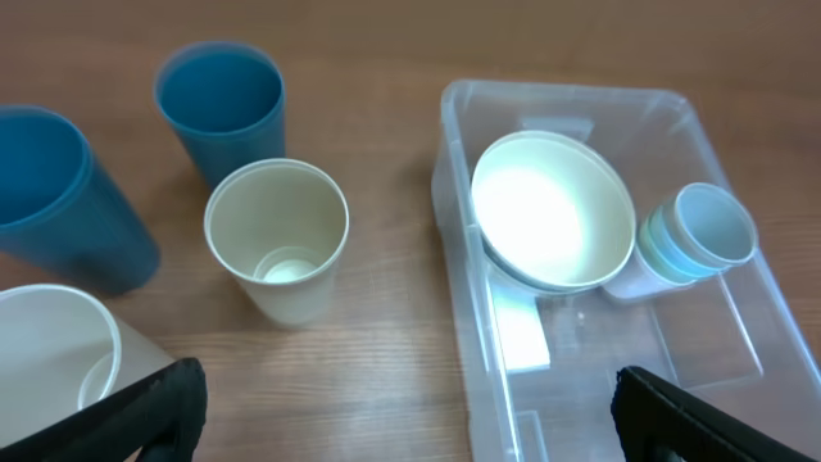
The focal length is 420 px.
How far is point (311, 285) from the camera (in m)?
0.271
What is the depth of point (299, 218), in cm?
36.4
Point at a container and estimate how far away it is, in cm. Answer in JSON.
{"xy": [711, 334], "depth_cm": 41.1}
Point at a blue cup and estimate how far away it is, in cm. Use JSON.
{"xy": [72, 230], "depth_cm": 26.8}
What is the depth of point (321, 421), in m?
0.373
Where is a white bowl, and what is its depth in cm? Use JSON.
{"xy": [554, 209], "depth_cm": 46.5}
